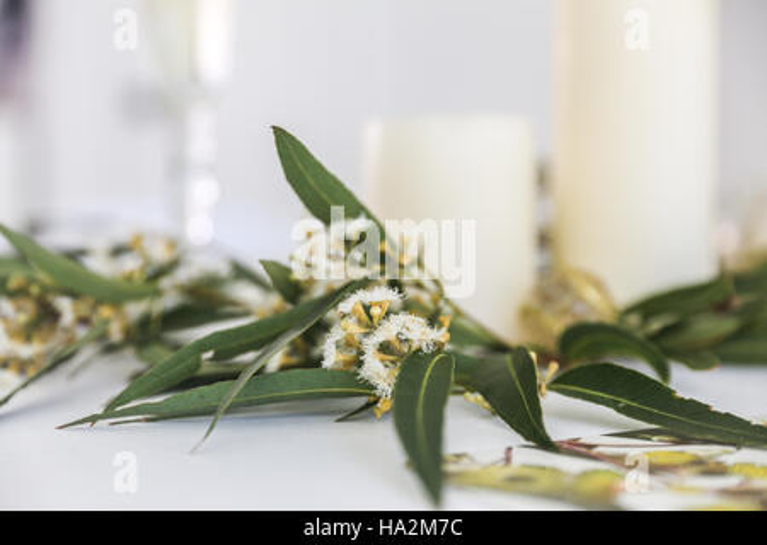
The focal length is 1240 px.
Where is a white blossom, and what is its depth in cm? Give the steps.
Location: (370, 298)
Edge pixels: (338, 307), (401, 293)
Apparent span = √((401 - 338)² + (307 - 293)²) = 65 px
Physical span ≈ 2.0 cm
Depth = focal length · physical span / apparent span = 1240 · 2.0 / 65 = 38.2 cm
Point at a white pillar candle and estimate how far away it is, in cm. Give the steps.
Location: (464, 193)
Edge pixels: (409, 120), (529, 290)
Apparent span = √((529 - 409)² + (290 - 120)²) = 208 px
Physical span ≈ 9.4 cm
Depth = focal length · physical span / apparent span = 1240 · 9.4 / 208 = 56.0 cm
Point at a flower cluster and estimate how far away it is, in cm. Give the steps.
Location: (379, 338)
Edge pixels: (324, 346), (447, 326)
Apparent span = √((447 - 324)² + (346 - 326)²) = 125 px
Physical span ≈ 3.8 cm
Depth = focal length · physical span / apparent span = 1240 · 3.8 / 125 = 37.7 cm
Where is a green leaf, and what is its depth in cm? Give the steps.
Location: (244, 397)
Edge pixels: (63, 424), (370, 387)
Apparent span = √((370 - 63)² + (424 - 387)²) = 309 px
Physical span ≈ 9.4 cm
Depth = focal length · physical span / apparent span = 1240 · 9.4 / 309 = 37.7 cm
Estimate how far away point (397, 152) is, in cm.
55.7
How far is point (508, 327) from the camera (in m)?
0.566
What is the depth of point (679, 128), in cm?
60.3
